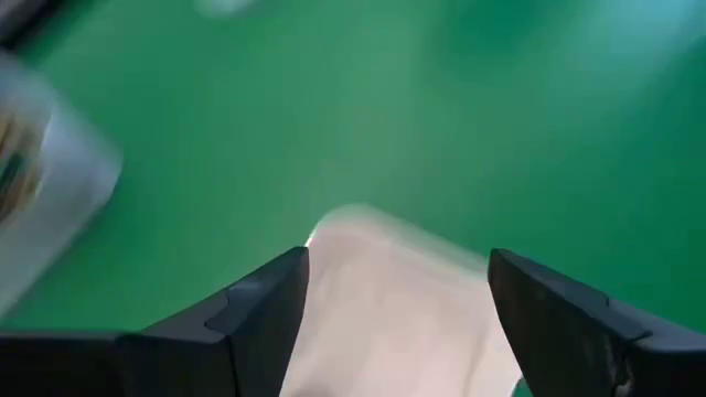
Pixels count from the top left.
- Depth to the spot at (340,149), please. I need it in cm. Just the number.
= 28.8
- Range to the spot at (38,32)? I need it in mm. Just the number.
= 295
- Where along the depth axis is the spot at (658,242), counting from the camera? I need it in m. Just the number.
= 0.286
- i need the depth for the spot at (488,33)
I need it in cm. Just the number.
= 32.4
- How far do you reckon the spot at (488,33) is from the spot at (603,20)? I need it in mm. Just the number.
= 118
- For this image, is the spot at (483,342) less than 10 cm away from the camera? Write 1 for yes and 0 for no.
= 0
